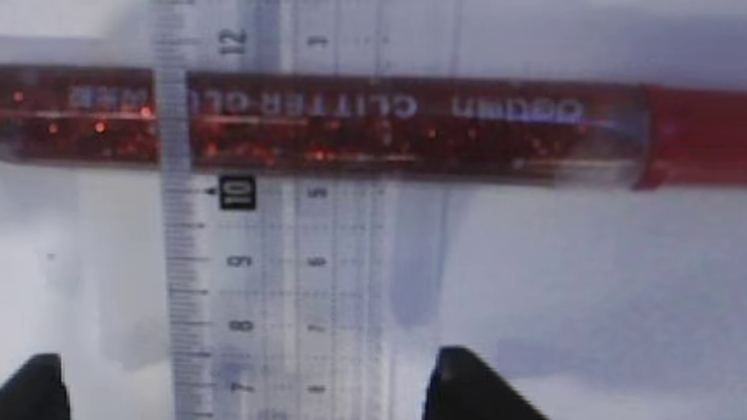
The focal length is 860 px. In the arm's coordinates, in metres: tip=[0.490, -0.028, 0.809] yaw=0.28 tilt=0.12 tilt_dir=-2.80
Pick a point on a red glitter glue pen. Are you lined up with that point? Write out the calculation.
Red glitter glue pen: pixel (385, 126)
Spot straight below the gripper: (248, 334)
Error right in the image ≈ 0.018 m
Error up in the image ≈ 0.033 m
Image right, in the arm's axes = (cos(yaw), sin(yaw)) = (cos(0.28), sin(0.28)) = (0.961, 0.276)
Image up, in the arm's axes = (-sin(yaw), cos(yaw)) = (-0.276, 0.961)
Move = error right × image right + error up × image up = 0.018 × (0.961, 0.276) + 0.033 × (-0.276, 0.961) = (0.008, 0.037) m
New position = tip + move = (0.490, -0.028) + (0.008, 0.037) = (0.498, 0.009) m
Length of the move = √(0.008² + 0.037²) = 0.038 m
Lined up (within 0.02 m)? 0.038 ≥ 0.02, so no
